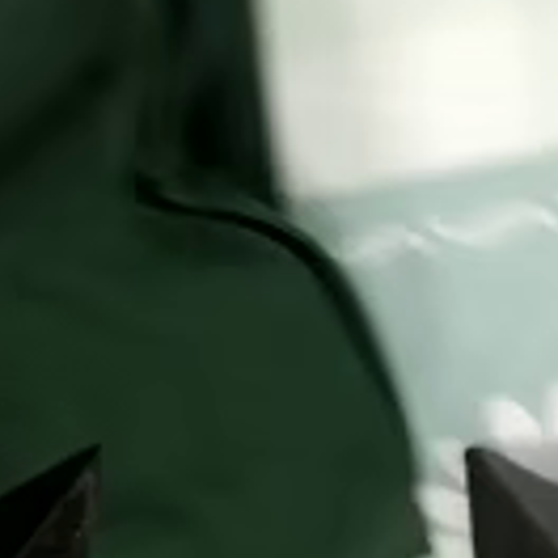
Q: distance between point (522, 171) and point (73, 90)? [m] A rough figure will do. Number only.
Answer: 0.14
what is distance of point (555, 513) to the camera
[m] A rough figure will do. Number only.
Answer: 0.16
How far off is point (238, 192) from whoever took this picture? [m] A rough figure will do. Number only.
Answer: 0.31
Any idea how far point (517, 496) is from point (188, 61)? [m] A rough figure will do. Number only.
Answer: 0.18
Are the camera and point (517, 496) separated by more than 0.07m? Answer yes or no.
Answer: Yes.
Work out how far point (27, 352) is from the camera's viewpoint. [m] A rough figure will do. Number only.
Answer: 0.35
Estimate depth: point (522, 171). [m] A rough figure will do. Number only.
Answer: 0.28
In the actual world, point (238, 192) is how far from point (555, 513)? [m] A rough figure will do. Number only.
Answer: 0.18
